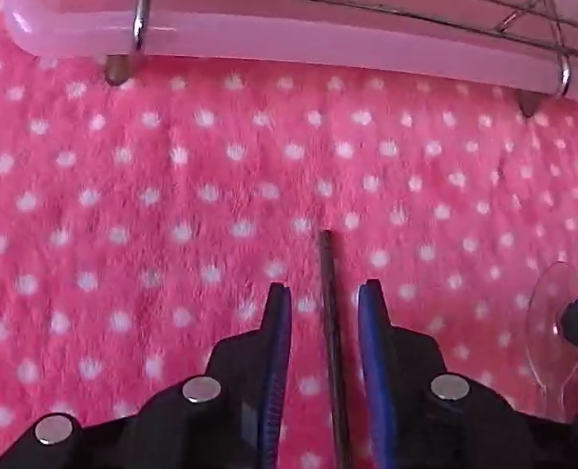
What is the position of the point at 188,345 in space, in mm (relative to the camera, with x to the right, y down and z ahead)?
(-33, 36, 154)

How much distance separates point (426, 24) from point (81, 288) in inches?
5.99

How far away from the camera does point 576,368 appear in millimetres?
193

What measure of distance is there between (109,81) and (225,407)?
0.133 meters

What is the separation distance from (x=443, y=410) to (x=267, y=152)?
0.122m

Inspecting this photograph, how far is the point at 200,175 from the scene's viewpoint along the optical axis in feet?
0.550

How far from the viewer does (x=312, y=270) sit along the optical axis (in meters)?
0.171

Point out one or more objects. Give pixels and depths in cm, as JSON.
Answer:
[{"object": "thin dark chopstick", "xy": [340, 399], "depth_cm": 16.3}, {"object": "pink dotted cloth", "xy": [15, 193], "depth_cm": 14.7}]

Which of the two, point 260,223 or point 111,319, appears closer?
point 111,319

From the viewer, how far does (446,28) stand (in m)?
0.165

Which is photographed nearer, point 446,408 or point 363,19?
point 446,408

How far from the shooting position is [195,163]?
168 millimetres

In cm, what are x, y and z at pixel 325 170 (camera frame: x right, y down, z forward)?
(1.4, -2.4, 18.1)

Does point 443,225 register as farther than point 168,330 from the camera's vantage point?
Yes

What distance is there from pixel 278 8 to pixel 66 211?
0.098 m

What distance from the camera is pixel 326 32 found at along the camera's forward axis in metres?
0.153

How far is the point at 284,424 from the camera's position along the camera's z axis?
0.157m

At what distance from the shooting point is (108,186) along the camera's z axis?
15.8 cm
